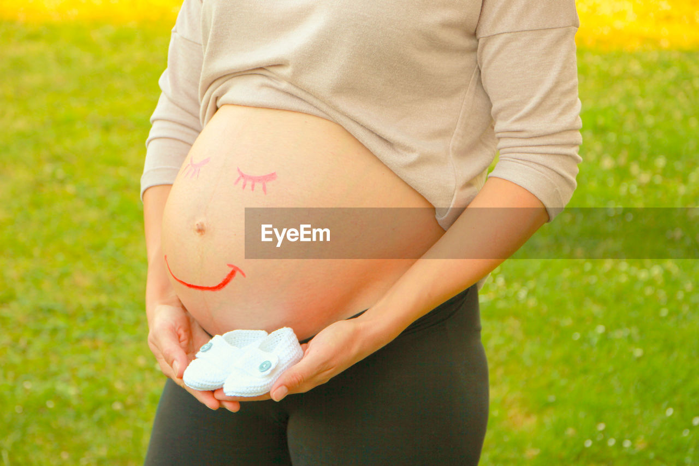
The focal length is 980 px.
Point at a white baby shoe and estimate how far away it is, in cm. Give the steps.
Pixel: (219, 358)
Edge pixels: (187, 385), (264, 330)
Size in pixels = sqrt((264 - 187)^2 + (385 - 330)^2) = 95 px
Actual size ≈ 9.0 cm
Depth = focal length * actual size / size in pixels = 980 * 9.0 / 95 = 92.8 cm
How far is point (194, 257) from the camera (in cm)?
100.8
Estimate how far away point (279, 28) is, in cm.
98.8
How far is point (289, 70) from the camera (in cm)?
96.7
